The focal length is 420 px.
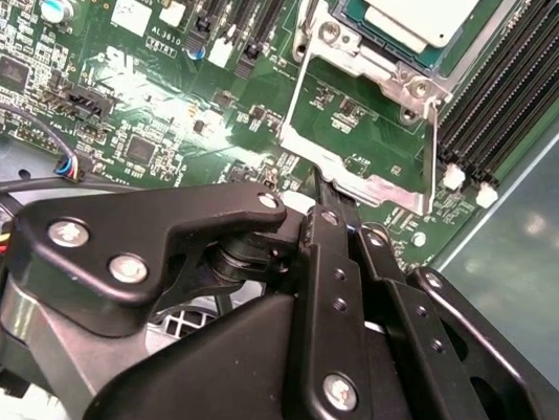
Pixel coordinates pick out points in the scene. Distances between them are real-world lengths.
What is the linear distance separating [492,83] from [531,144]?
38 millimetres

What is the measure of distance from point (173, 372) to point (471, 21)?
174 mm

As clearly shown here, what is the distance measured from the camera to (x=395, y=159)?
0.20 meters

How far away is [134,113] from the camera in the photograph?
0.19 metres

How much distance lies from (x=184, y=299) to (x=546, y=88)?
17.9 centimetres

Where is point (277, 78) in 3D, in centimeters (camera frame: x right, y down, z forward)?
(-0.1, -5.7, 17.9)

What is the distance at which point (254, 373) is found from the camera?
6.7 centimetres

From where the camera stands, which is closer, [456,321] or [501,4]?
[456,321]

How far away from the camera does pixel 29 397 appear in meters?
0.17

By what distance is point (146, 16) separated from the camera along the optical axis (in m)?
0.17

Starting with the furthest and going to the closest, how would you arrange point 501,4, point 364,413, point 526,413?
point 501,4, point 526,413, point 364,413

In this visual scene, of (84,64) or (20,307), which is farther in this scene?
(84,64)

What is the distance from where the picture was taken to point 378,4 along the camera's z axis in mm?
157

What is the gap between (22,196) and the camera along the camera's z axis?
0.684 ft

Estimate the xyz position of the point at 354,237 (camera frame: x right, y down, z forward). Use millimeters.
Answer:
(24, 9, 130)

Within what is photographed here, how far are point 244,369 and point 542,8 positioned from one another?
0.604 feet

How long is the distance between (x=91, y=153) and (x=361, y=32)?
0.13 meters

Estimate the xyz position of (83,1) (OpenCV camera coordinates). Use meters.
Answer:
(-0.077, -0.081, 0.164)

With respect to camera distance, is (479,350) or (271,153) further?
(271,153)

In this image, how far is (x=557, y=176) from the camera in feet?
0.58

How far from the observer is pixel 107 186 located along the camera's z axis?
0.20 metres

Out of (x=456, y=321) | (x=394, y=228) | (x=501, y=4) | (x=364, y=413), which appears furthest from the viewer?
(x=394, y=228)

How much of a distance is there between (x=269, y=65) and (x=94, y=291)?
136mm
